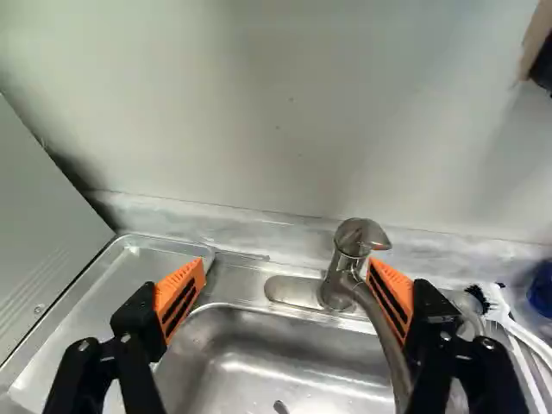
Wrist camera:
Question: Is the tap at <338, 278> less than 6 in out from the lens? True or false?
Answer: false

Question: What's the depth to the spot at pixel <420, 90> (inches)? Tell me briefly.
Answer: Measured from the camera, the spot at pixel <420, 90> is 9.1 in away.

Question: Check: the spot at pixel <363, 253> nearer than 5.8 in to camera? True or false?
Answer: false

Question: Depth order question: does the spot at pixel <218, 356> come after the spot at pixel <468, 132> going away from the camera? True or false?
Answer: true

